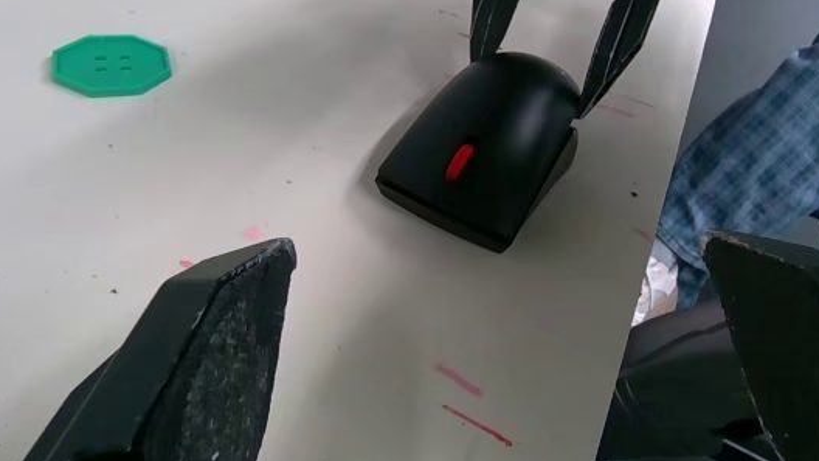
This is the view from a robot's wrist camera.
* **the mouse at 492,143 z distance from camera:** 239 mm
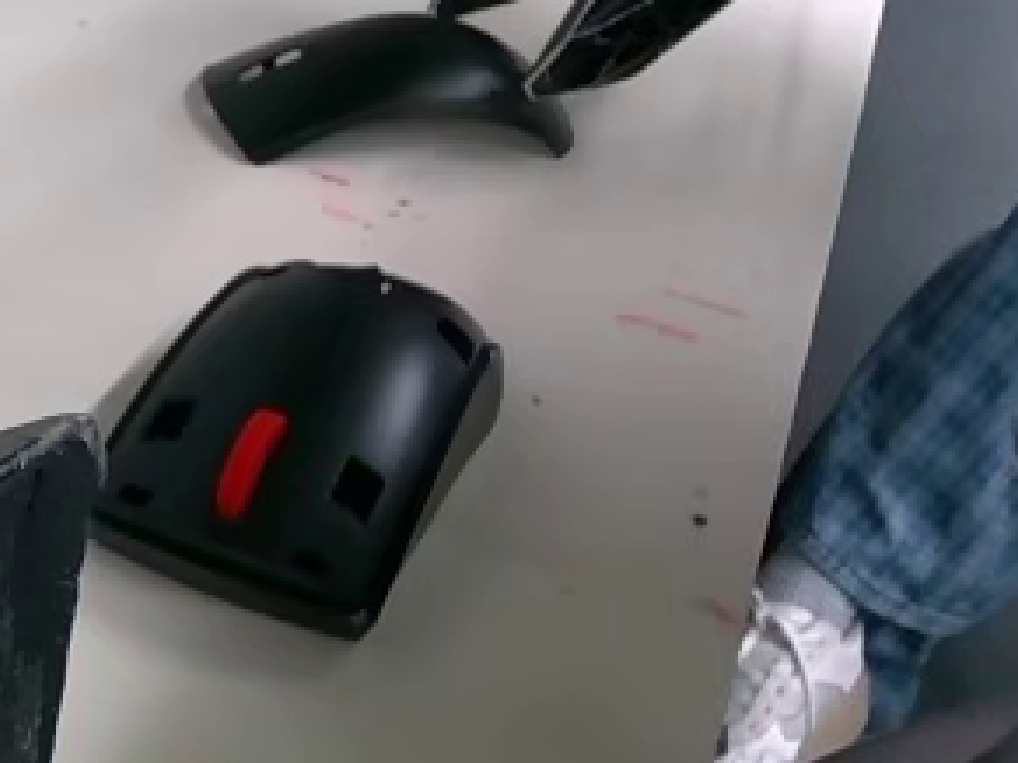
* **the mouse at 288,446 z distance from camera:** 235 mm
